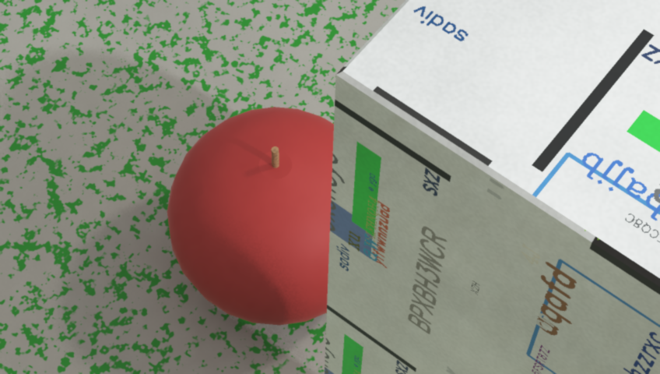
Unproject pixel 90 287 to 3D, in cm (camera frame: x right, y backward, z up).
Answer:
(-9.2, -55.9, -3.9)

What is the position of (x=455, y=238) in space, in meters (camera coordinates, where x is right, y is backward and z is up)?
(0.022, -0.251, -0.009)

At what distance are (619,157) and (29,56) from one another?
16.60 inches

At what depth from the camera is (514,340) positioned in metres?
0.265

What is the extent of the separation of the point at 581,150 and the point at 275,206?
0.274 m

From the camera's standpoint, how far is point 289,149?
0.506m

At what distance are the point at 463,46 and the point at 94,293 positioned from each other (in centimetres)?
34.4

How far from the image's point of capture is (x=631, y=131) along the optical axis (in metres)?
0.231

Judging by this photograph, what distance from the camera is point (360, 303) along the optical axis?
0.300m

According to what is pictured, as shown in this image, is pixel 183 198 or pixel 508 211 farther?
pixel 183 198

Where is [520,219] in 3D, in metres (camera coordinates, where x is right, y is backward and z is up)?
(0.030, -0.231, -0.005)

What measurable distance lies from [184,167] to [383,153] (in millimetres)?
280

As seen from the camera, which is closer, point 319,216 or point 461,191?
point 461,191

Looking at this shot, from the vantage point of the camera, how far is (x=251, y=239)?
19.54 inches

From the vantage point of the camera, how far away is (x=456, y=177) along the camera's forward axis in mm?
235

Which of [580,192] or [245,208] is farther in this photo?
[245,208]

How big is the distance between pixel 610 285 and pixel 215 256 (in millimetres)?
287

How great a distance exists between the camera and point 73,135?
23.31 inches

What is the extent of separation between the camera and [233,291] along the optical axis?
0.508 meters

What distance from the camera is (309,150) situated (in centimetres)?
50.7

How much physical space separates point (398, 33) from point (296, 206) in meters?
0.260
